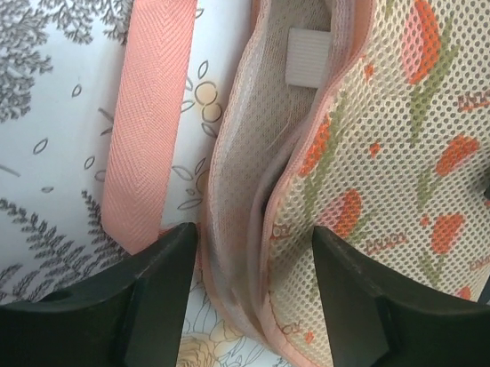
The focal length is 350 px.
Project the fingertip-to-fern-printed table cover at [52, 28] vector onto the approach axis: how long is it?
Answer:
I'd say 2.2 cm.
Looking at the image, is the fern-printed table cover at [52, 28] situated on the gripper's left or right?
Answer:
Left.
